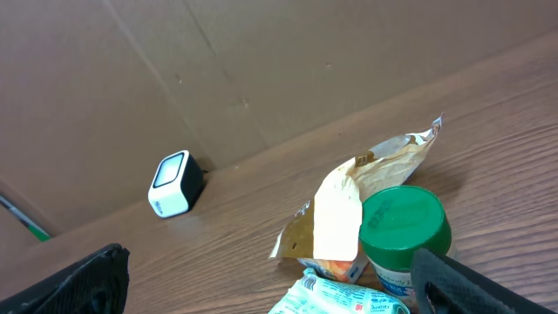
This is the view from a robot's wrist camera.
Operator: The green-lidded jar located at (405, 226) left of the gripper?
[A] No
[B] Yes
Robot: [A]
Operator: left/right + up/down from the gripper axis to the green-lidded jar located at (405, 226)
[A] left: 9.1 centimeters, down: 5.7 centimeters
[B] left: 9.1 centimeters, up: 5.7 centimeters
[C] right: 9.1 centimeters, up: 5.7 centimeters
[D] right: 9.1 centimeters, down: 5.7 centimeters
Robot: [D]
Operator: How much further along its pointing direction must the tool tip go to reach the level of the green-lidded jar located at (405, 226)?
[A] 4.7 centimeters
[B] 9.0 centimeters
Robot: [B]
